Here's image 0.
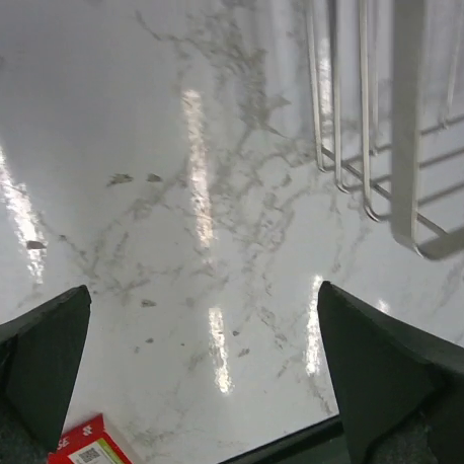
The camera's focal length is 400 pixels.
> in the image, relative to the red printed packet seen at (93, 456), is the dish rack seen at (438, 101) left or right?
right
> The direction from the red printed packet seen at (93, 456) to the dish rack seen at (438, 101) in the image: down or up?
up
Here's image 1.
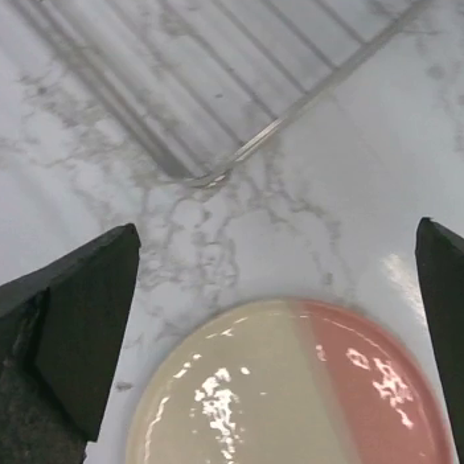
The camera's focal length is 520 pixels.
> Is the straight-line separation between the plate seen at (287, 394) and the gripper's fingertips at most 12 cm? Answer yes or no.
no
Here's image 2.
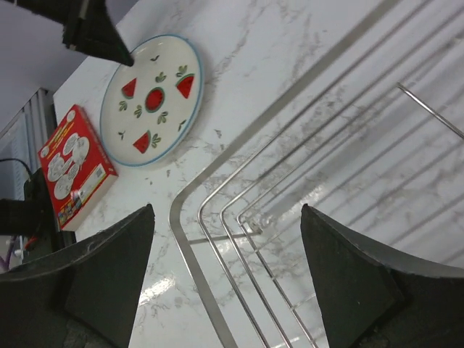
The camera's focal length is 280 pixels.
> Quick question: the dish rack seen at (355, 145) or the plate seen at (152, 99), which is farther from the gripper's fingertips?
the plate
